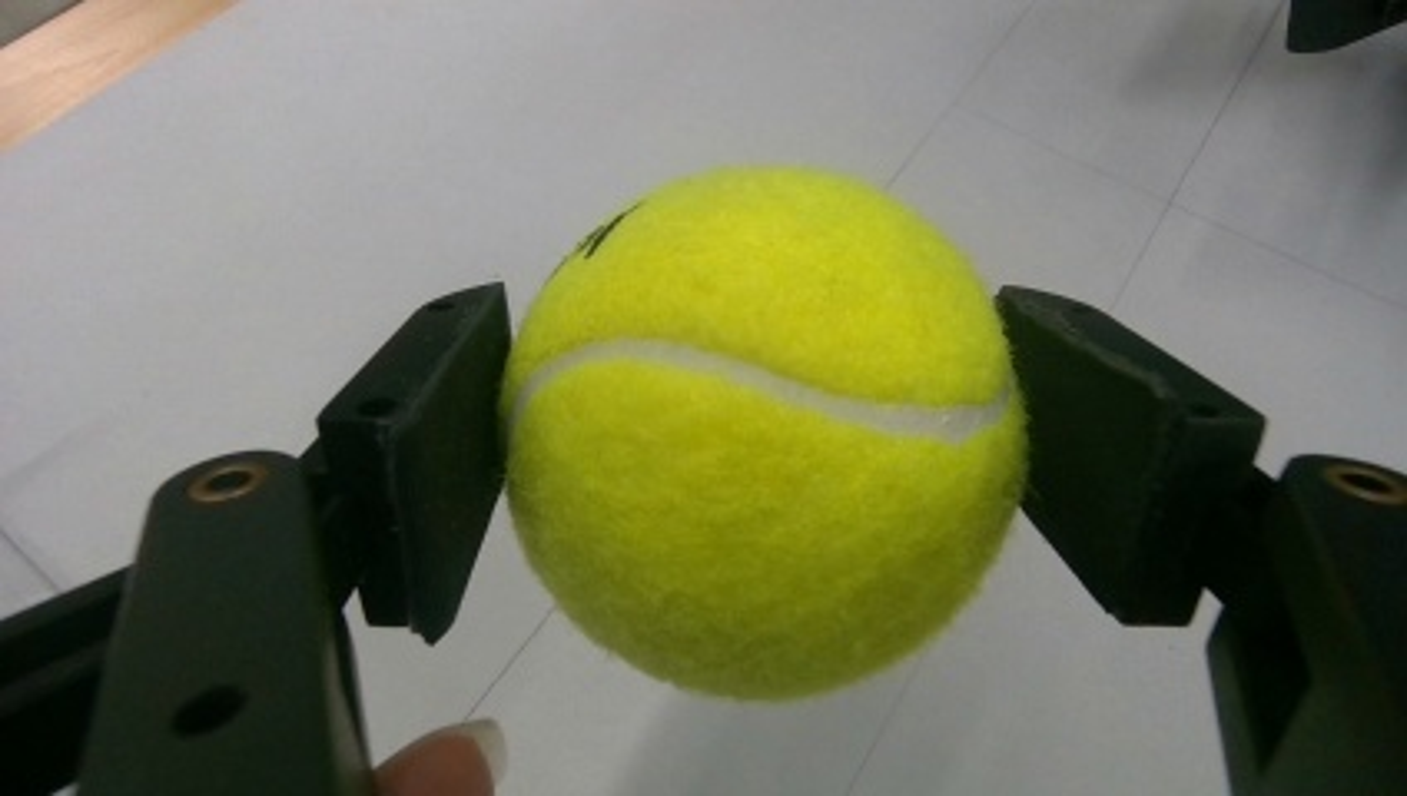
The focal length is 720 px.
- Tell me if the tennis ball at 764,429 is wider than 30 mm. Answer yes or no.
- yes
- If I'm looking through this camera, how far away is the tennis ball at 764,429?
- 76 mm
